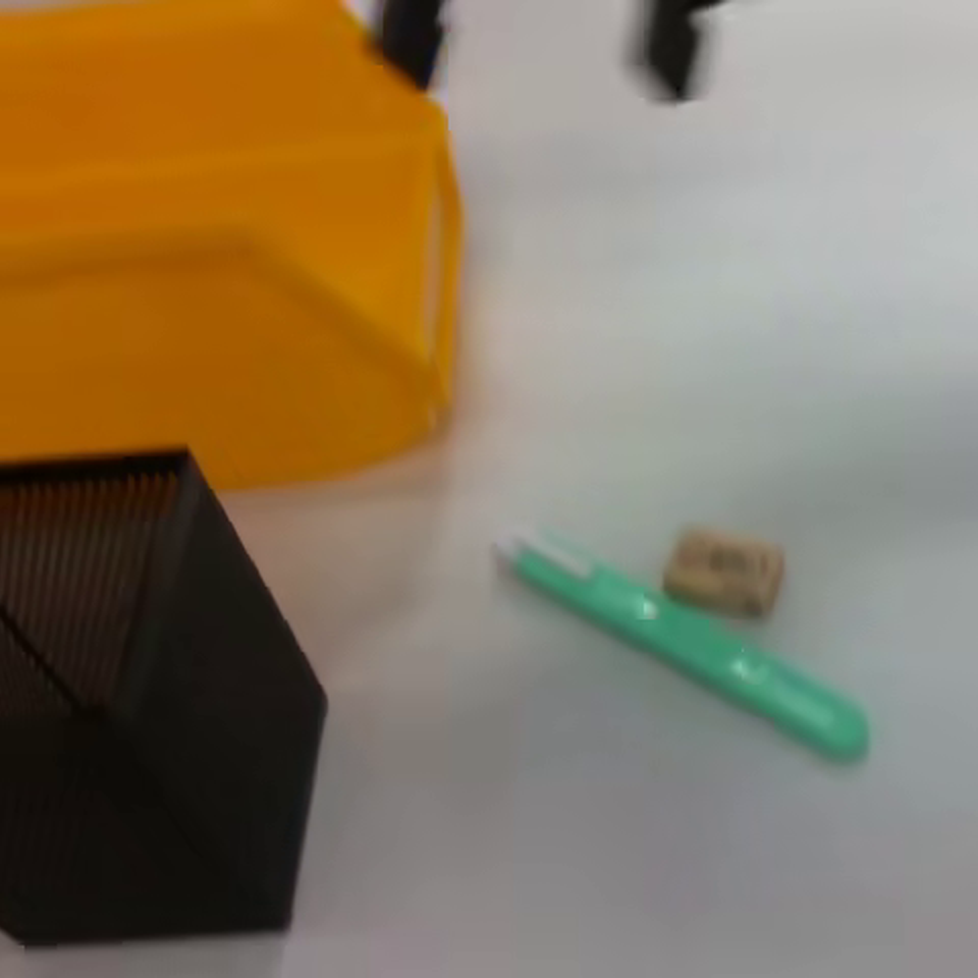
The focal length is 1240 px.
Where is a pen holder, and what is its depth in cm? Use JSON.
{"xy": [161, 703], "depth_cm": 25.6}
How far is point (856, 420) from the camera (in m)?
0.417
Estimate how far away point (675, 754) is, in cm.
34.0
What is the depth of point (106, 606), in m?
0.270
